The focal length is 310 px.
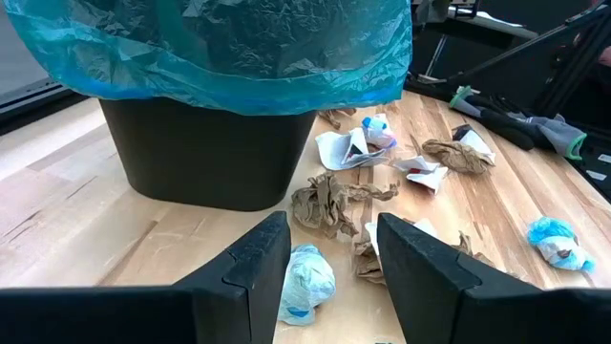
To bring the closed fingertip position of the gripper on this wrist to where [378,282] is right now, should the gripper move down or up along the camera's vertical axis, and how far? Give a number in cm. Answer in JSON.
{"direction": "down", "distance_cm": 6.5}

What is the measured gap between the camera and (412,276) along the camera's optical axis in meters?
0.079

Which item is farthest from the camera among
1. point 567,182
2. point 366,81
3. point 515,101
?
point 515,101

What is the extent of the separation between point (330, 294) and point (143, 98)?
167mm

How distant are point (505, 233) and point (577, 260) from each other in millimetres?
61

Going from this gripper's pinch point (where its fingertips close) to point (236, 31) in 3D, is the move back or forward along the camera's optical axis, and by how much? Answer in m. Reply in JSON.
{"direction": "forward", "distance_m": 0.052}

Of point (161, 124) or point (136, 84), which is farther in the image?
point (161, 124)

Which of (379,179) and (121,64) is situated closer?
(121,64)

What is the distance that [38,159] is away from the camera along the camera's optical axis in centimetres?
25.9

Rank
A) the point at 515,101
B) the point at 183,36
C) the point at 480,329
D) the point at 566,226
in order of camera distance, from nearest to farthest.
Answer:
the point at 480,329 < the point at 183,36 < the point at 566,226 < the point at 515,101

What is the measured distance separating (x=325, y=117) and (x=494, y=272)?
399 mm

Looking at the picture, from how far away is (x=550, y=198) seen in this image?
41.1 centimetres

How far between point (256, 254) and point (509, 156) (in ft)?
1.749

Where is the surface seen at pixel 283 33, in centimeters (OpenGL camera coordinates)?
(-1.3, 7.4, -16.2)

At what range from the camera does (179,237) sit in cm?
23.1

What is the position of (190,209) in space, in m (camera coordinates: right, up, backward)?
(-0.097, -0.029, -0.254)

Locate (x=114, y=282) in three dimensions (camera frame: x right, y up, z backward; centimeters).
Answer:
(-12.3, -6.8, -19.3)

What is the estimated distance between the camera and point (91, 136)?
11.66 inches

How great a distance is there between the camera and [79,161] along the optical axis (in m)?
0.267

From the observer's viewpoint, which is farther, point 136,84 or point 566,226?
point 566,226

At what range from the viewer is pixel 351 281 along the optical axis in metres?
0.235

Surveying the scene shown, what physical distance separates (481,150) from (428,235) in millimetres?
436

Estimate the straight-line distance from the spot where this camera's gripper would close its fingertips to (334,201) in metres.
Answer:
0.144

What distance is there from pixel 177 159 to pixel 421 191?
10.20 inches

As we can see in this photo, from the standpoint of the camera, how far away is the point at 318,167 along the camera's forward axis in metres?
0.341

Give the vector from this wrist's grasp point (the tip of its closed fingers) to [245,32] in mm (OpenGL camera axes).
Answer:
(-43, 93, -52)

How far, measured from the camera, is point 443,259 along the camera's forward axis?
0.071 metres
